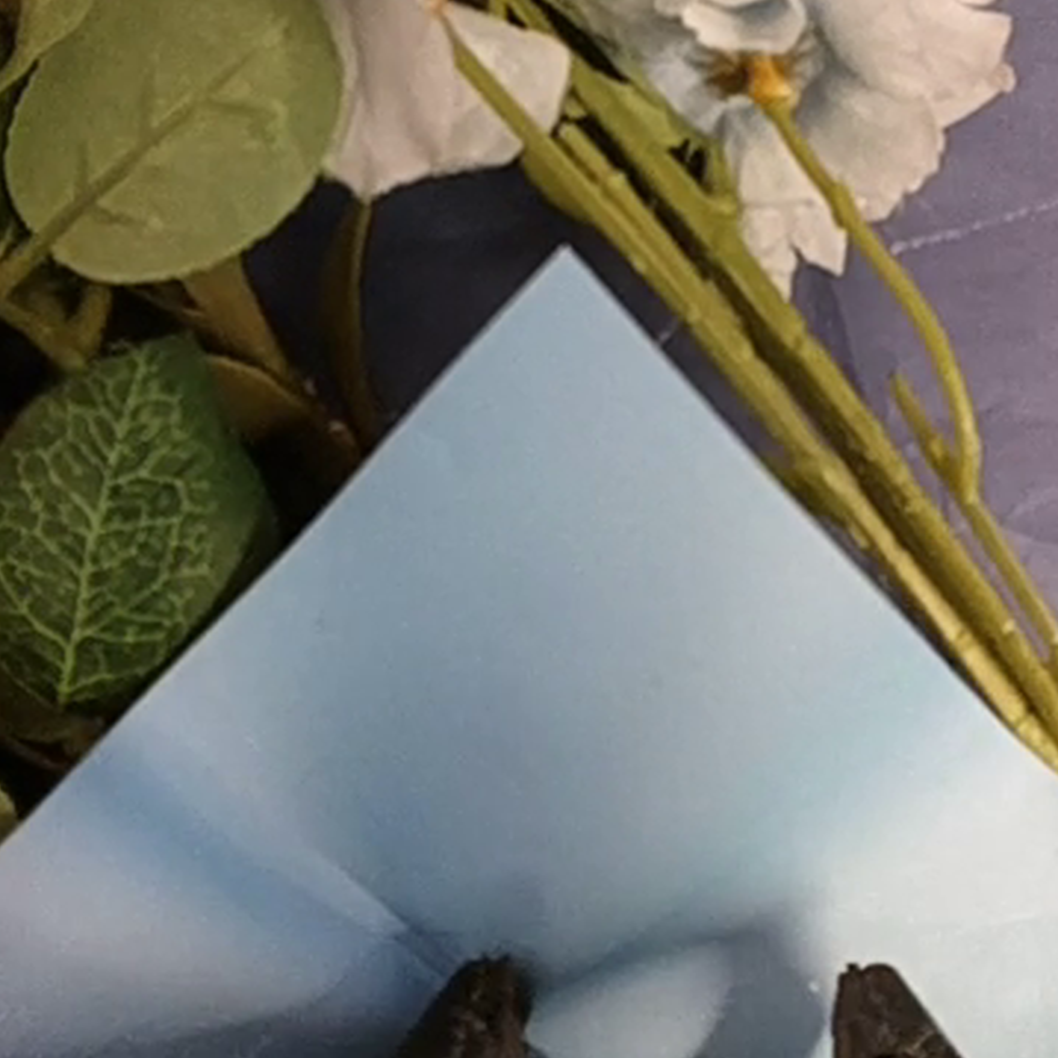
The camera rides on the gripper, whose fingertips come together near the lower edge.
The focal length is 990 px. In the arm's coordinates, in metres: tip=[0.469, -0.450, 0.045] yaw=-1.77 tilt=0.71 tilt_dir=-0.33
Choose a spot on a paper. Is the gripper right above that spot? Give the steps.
Paper: at (567, 705)
Where the gripper would land: (677, 1012)
Gap right in the picture ≈ -0.011 m
Gap up in the picture ≈ 0.031 m
Picture right, in the arm's axes = (cos(yaw), sin(yaw)) = (cos(-1.77), sin(-1.77)) = (-0.198, -0.980)
Picture up, in the arm's axes = (-sin(yaw), cos(yaw)) = (0.980, -0.198)
Move = gap right × picture right + gap up × picture up = -0.011 × (-0.198, -0.980) + 0.031 × (0.980, -0.198) = (0.033, 0.005) m
New position = tip + move = (0.469, -0.450) + (0.033, 0.005) = (0.502, -0.445) m
Length of the move = √(0.033² + 0.005²) = 0.033 m
Lined up (within 0.02 m)? 0.033 ≥ 0.02, so no
